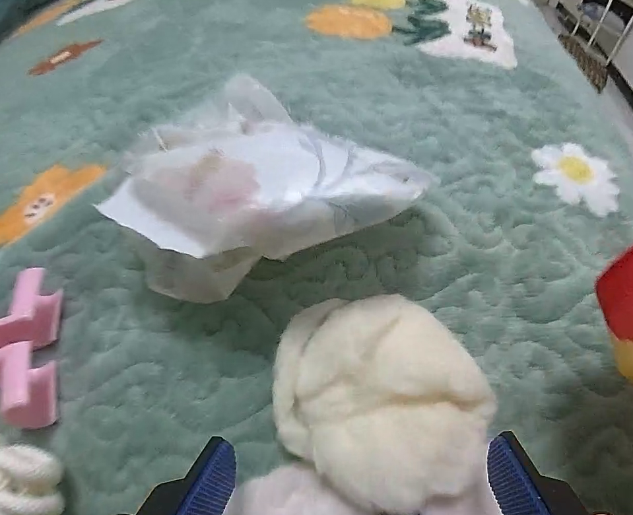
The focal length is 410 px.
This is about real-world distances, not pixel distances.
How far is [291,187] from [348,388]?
6.4 centimetres

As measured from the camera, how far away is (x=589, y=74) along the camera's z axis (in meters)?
1.586

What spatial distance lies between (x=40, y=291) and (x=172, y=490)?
0.120 metres

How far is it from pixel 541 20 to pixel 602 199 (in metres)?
0.461

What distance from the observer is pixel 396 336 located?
127 mm

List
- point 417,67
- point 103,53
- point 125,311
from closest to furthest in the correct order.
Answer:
1. point 125,311
2. point 417,67
3. point 103,53

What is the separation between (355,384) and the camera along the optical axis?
122 millimetres

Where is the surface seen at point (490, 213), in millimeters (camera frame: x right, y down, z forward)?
(87, -25, 193)

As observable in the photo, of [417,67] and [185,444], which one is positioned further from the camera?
[417,67]

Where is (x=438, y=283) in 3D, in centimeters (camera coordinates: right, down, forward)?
(5.2, 1.0, 16.9)

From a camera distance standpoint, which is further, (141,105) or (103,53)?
(103,53)

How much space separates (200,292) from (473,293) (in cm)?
11.2

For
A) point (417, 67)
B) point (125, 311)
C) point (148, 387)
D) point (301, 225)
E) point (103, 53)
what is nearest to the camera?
point (301, 225)

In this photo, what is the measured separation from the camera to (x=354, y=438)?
0.383ft

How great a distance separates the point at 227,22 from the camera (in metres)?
0.348

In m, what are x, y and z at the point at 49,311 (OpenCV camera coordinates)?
(-0.122, 0.017, 0.155)

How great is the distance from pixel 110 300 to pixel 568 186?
0.257 m

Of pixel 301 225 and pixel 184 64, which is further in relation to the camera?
pixel 184 64

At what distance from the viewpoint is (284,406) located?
0.129m

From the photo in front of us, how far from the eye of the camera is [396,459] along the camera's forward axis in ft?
0.365

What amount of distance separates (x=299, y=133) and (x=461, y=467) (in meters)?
0.122

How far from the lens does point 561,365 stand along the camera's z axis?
5.59 inches

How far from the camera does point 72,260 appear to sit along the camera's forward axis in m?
0.180
